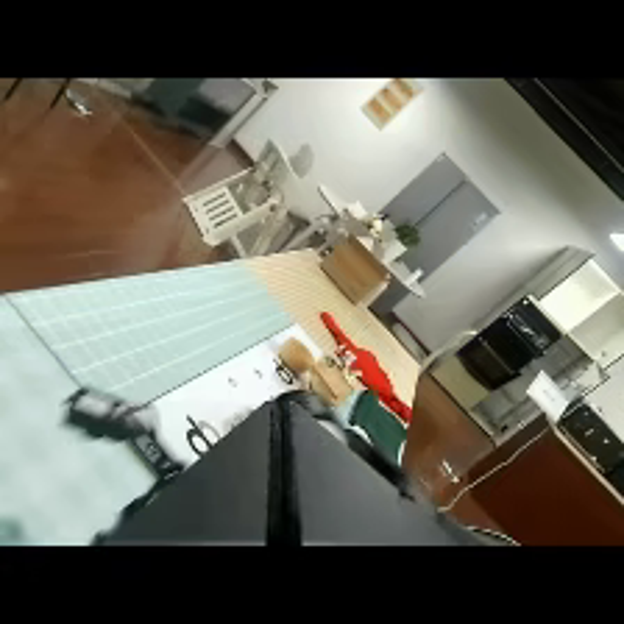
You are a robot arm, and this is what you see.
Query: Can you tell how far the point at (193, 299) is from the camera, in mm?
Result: 1579 millimetres
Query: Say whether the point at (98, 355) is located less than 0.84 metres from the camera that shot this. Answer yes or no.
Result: no
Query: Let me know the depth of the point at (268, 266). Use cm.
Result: 230.9 centimetres
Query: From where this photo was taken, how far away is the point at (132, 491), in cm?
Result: 92.9 centimetres
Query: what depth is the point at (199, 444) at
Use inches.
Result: 45.1 inches
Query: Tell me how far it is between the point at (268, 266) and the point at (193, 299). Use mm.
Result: 759 millimetres
